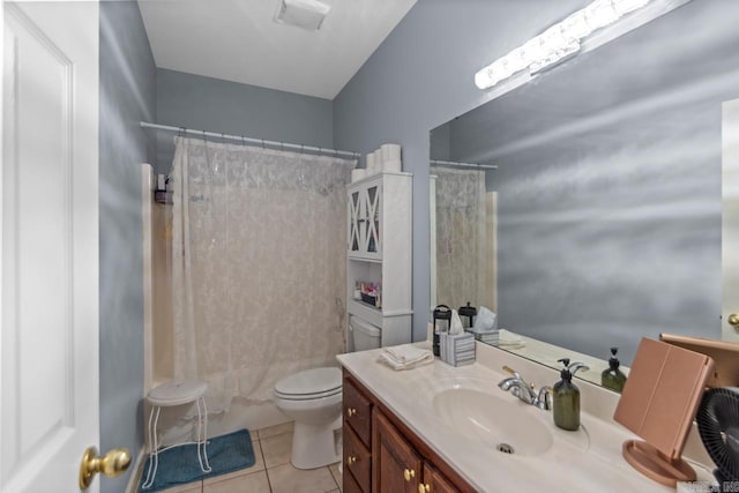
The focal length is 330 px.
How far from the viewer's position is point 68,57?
595 millimetres

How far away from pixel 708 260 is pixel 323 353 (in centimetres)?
232

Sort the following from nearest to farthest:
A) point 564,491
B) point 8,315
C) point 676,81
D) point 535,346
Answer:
point 8,315 → point 564,491 → point 676,81 → point 535,346

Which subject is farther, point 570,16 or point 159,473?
point 159,473

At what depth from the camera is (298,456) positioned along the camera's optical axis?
2.01 m

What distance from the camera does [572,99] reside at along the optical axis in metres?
1.11

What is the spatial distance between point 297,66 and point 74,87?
7.33 ft

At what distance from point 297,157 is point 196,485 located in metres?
2.14

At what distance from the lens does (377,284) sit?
220 centimetres

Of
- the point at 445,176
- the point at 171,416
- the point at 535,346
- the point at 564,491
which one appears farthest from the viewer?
the point at 171,416

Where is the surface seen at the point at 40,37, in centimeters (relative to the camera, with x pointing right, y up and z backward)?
(-51, 33, -52)

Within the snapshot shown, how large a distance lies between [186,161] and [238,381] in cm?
156

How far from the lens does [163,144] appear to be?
2.54 meters

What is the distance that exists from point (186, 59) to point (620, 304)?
3.00m

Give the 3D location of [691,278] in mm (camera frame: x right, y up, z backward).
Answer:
(802, -81, -832)

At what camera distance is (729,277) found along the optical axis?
30.3 inches

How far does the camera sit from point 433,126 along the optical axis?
5.76 feet

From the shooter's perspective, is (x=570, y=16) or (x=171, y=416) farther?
(x=171, y=416)

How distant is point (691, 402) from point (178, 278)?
2.42 m

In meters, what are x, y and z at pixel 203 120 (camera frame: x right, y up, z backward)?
(-1.36, 1.03, -2.73)

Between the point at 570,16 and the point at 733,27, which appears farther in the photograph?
the point at 570,16

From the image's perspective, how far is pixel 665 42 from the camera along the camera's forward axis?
2.89ft

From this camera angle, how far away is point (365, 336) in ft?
6.89
